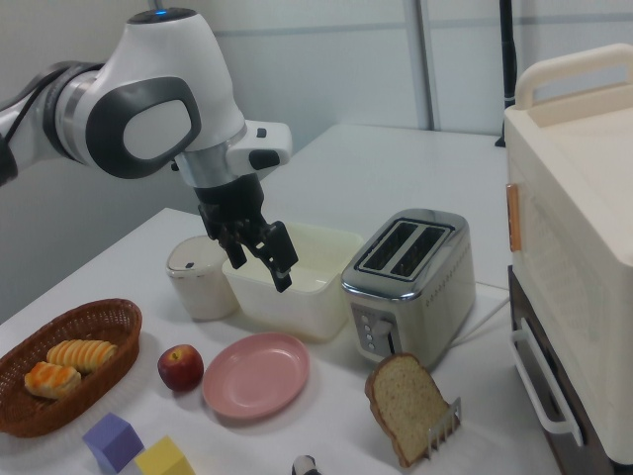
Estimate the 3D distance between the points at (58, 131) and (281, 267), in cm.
27.9
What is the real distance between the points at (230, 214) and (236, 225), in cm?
4.1
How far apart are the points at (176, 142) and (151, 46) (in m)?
0.091
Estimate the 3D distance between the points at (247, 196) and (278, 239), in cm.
6.1
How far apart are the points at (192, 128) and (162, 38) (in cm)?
8.6
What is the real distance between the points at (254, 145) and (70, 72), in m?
0.197
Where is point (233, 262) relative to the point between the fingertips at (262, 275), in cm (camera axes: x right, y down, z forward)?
-4.0, -1.6, 1.7
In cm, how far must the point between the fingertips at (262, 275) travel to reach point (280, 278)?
5.9
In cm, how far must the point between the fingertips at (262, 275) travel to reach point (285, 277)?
6.1
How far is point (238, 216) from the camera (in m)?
0.687
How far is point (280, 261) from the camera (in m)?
0.700
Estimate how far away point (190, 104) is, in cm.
58.1
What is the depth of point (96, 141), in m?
0.538
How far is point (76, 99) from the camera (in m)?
0.555
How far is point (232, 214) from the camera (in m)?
0.684
